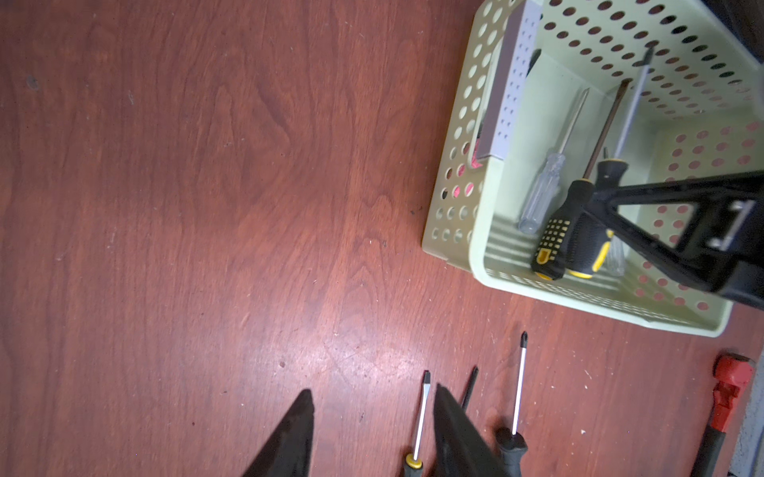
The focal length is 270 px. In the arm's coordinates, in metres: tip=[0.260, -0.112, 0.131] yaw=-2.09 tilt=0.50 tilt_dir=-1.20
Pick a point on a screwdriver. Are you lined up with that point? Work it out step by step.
Screwdriver: pixel (547, 181)
Where the gripper would land: (326, 297)
Gap right in the picture ≈ 0.211 m
Gap up in the picture ≈ 0.091 m
Picture right, in the arm's axes = (cos(yaw), sin(yaw)) = (cos(-2.09), sin(-2.09)) = (-0.496, -0.868)
Picture up, in the arm's axes = (-sin(yaw), cos(yaw)) = (0.868, -0.496)
Move = gap right * picture right + gap up * picture up = 0.211 * (-0.496, -0.868) + 0.091 * (0.868, -0.496) = (-0.026, -0.228) m
Goal = tip + move = (0.260, -0.112) + (-0.026, -0.228) = (0.234, -0.340) m
Length of the move = sqrt((-0.026)^2 + (-0.228)^2) = 0.229 m
Lined up (within 0.02 m)? 0.229 >= 0.02, so no
